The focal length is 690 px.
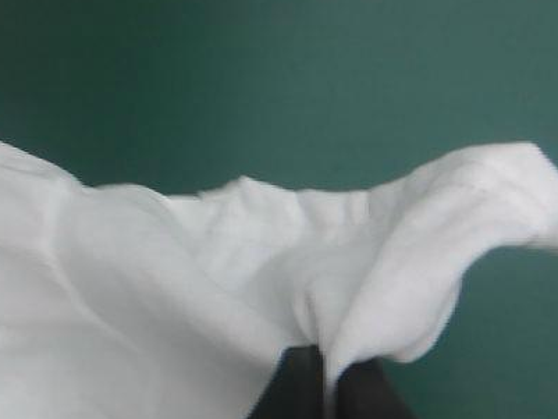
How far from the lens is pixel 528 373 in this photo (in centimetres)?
29.6

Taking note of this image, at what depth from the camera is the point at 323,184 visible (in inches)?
12.19

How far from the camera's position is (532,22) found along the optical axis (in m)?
0.30

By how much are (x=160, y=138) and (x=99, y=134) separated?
0.094ft

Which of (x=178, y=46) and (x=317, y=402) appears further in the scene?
(x=178, y=46)

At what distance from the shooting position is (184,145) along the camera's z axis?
1.042ft

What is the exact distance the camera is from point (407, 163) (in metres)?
0.30

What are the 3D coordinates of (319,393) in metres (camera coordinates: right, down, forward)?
(0.006, 0.027, 0.100)

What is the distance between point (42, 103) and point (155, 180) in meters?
0.06

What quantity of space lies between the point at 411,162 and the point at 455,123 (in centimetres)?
2.6

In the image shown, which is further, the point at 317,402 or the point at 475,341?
the point at 475,341

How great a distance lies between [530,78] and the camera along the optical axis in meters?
0.30

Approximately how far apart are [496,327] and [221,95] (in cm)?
16.1

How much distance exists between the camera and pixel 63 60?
32.6cm

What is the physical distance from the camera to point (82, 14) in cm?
32.5

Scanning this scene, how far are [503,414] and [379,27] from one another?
0.18 metres

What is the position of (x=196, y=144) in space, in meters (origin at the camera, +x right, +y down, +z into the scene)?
(-0.037, -0.030, 0.317)

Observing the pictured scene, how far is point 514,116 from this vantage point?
0.982ft

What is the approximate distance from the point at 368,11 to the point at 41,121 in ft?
0.52

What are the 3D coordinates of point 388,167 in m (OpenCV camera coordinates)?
(0.049, -0.019, 0.306)
